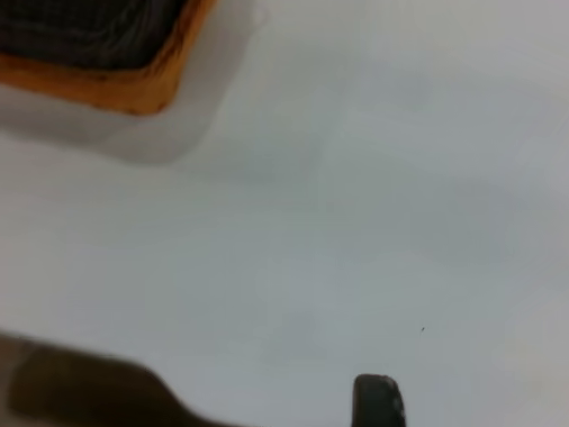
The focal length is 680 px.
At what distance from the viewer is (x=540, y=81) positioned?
19.95 inches

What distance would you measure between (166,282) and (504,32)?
311 mm

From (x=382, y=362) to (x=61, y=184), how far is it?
0.256m

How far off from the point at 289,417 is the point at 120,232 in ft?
0.562

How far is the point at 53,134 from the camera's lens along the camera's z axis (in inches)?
19.81

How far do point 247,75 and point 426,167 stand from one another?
0.149 metres

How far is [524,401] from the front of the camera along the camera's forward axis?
0.431 meters

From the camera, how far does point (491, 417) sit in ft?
1.404

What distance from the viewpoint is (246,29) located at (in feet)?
1.733

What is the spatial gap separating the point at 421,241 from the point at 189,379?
0.181 metres

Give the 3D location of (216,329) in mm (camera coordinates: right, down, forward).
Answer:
(-45, 77, 452)

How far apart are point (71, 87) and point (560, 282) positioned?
0.353 meters

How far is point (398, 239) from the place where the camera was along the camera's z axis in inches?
18.46

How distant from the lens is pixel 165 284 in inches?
18.22

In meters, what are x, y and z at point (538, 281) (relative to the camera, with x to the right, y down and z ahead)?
(0.168, 0.045, 0.457)

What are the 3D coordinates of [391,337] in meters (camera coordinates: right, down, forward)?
(0.070, 0.082, 0.447)

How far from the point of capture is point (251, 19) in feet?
1.743

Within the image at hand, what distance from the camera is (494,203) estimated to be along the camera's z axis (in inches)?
18.72
